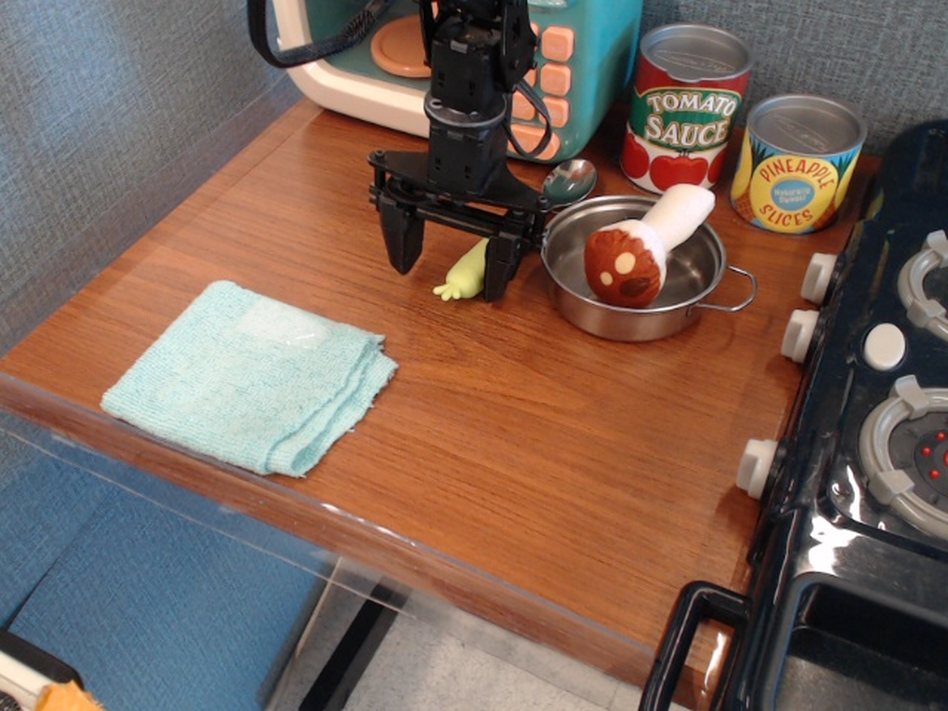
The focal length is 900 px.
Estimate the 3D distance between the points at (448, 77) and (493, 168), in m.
0.064
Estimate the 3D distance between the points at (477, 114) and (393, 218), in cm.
8.5
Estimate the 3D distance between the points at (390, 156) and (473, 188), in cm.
5.5
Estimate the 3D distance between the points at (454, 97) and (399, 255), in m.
0.107
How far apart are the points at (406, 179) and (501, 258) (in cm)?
6.8
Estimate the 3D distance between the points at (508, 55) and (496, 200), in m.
0.078
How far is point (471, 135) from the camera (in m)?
0.436
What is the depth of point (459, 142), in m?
0.442
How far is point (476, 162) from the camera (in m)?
0.446
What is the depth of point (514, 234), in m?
0.465
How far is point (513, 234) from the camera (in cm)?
46.5
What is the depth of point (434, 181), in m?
0.463
